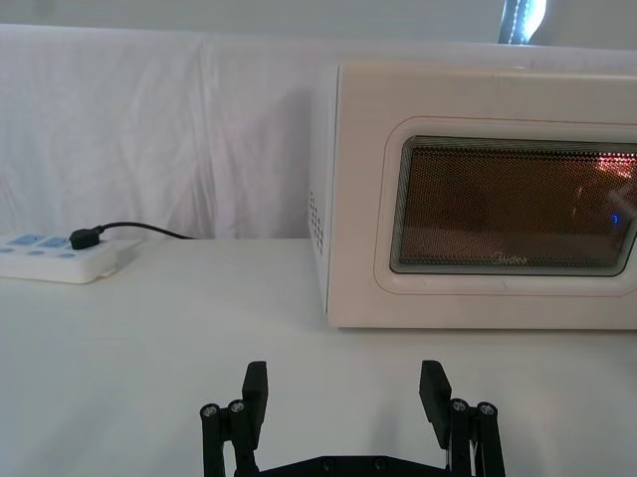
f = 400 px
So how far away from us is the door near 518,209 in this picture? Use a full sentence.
Looking through the camera, the door near 518,209 is about 35.4 cm away.
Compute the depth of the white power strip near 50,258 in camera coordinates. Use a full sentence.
The distance between the camera and the white power strip near 50,258 comes out to 46.8 cm.
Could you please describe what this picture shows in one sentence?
A black two-fingered gripper is held in front of a pale microwave on a white surface, with a power strip to the left and a white cloth hanging behind.
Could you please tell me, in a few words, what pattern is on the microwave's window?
A fine mesh of tiny dots
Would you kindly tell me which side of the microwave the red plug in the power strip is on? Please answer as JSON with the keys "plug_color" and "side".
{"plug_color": "black, not red", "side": "left"}
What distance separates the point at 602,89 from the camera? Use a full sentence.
In camera coordinates, the point at 602,89 has a depth of 31.1 cm.
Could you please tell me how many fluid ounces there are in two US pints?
There are 32 US fluid ounces in two US pints.
